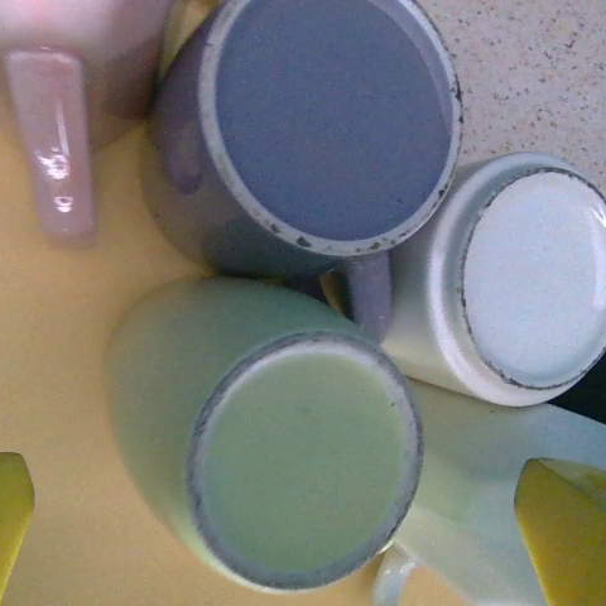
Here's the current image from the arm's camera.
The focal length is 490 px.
How far left or right, up or down, and forward or back must the fingertips move to reach the green mug near column 267, row 422? Report lengths in cm.
Answer:
left: 0.1 centimetres, then up: 0.5 centimetres, then forward: 1.2 centimetres
Along the approach axis, how far is the pink mug near column 58, row 72 ahead of the jaws? Report lengths in cm.
Answer:
around 4.7 centimetres
Robot, how far up or down in your own frame do you need to shift to line up with the pink mug near column 58, row 72? Report lengths in cm.
Answer:
up: 6.9 centimetres
how far is the pink mug near column 58, row 72 off the gripper centerline, left or right? Report lengths in cm.
Answer:
left: 4.6 centimetres
